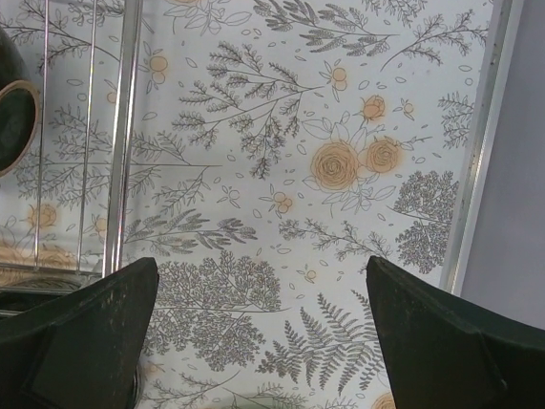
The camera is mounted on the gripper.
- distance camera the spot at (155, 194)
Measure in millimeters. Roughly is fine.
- Approximately 293 millimeters.
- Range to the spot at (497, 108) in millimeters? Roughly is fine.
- Approximately 333 millimeters.
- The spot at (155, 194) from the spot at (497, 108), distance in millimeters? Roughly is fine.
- Approximately 303 millimeters.
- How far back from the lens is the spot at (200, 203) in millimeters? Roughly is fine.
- Approximately 299 millimeters.
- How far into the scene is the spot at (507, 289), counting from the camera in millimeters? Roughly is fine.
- Approximately 319 millimeters.
